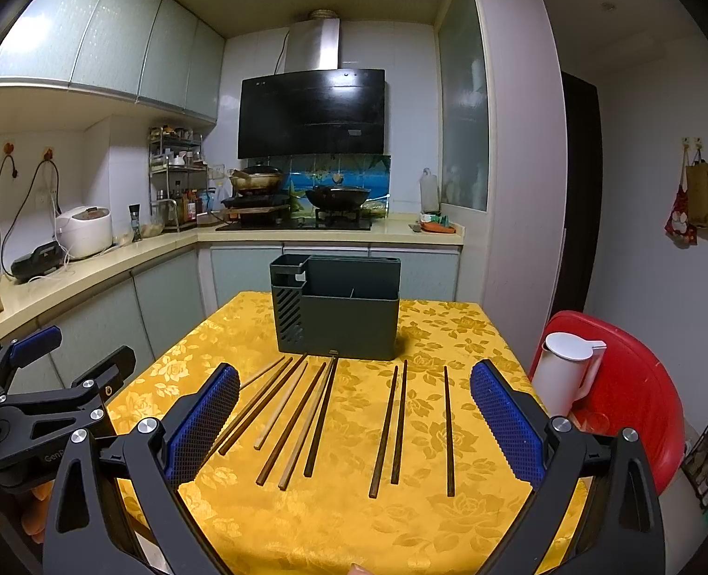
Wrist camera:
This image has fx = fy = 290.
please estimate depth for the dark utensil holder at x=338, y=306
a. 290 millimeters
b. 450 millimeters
b
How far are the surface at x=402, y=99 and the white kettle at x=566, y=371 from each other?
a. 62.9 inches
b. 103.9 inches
a
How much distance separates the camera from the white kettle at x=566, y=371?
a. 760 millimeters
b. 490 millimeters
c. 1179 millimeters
b
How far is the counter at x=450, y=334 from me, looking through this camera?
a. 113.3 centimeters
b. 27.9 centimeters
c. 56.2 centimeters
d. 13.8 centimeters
c
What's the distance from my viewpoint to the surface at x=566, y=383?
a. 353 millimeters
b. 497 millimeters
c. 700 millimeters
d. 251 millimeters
b
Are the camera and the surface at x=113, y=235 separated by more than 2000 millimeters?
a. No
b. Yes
a
